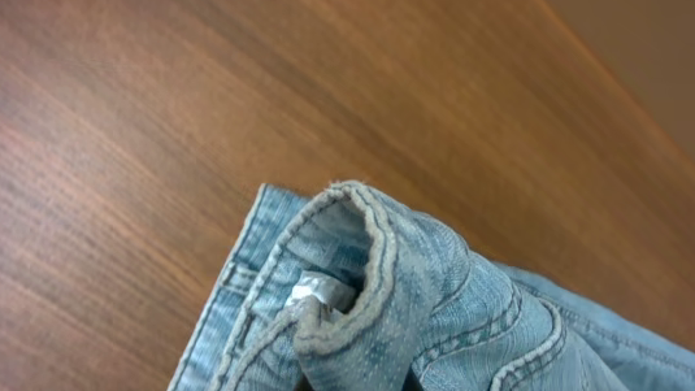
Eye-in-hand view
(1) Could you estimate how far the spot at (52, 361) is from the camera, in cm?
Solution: 17.2
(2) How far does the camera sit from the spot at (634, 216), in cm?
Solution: 34.7
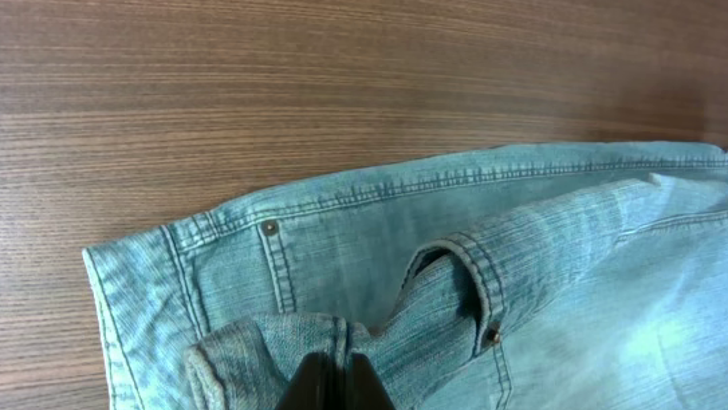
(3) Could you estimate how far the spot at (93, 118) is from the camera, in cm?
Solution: 22.0
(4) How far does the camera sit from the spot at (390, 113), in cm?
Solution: 28.3
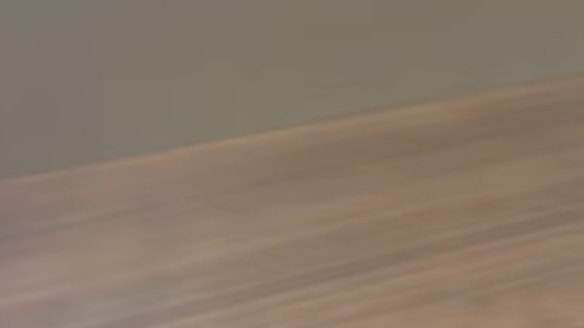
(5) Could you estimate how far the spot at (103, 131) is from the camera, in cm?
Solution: 63.3
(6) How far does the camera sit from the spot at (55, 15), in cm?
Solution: 58.6
